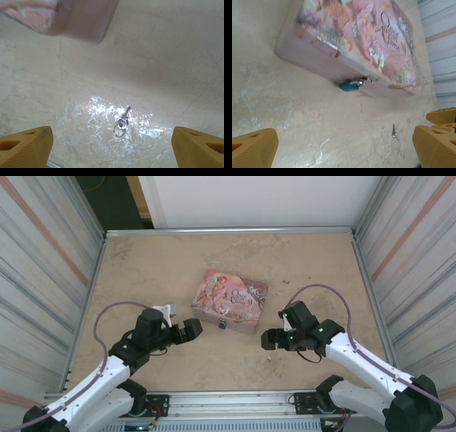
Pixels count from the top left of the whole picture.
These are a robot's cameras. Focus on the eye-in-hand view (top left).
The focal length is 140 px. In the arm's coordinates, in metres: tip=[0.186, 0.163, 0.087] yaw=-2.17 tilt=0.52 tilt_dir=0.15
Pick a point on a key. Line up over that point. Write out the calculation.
Key: at (123, 120)
Going straight down, the gripper lands at: (136, 105)
Offset right in the picture ≈ -0.016 m
Offset up in the picture ≈ -0.021 m
Picture right, in the arm's axes = (cos(yaw), sin(yaw)) = (cos(-2.17), sin(-2.17)) = (-0.564, -0.826)
Picture up, in the arm's axes = (-sin(yaw), cos(yaw)) = (0.826, -0.564)
Move = offset right * picture right + offset up * picture up = -0.016 * (-0.564, -0.826) + (-0.021) * (0.826, -0.564) = (-0.008, 0.025) m
New position = tip + move = (0.186, 0.163) + (-0.008, 0.025) = (0.178, 0.188) m
Length of the move = sqrt((-0.008)^2 + 0.025^2) = 0.026 m
Lined up before moving (within 0.02 m)? 0.026 >= 0.02, so no
